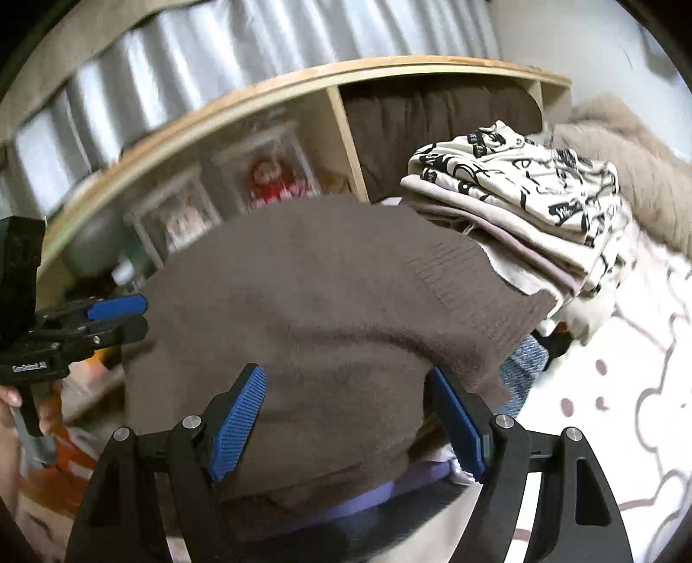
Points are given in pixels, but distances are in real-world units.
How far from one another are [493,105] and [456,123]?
0.115 m

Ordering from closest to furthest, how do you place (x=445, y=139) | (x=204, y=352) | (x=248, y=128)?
(x=204, y=352)
(x=248, y=128)
(x=445, y=139)

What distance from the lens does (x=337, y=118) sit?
0.987ft

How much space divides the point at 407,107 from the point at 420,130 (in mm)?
44

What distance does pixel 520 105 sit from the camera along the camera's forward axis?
36.7cm

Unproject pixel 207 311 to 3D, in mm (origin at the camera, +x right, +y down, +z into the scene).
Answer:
(-86, 11, 146)

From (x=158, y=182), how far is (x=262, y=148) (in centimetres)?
16.9

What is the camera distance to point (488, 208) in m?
0.229

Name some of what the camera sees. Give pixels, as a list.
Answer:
- black-and-cream print garment [532, 186]

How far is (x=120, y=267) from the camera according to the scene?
309mm

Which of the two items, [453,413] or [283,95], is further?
[283,95]

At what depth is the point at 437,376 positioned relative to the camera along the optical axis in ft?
0.301

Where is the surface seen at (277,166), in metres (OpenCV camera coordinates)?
(-0.114, -0.205, 0.385)

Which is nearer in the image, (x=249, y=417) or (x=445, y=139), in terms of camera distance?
(x=249, y=417)

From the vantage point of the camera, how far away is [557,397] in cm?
19.6

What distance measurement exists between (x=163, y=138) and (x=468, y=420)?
14.03 inches

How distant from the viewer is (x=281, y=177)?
39.8cm

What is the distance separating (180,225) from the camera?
341mm
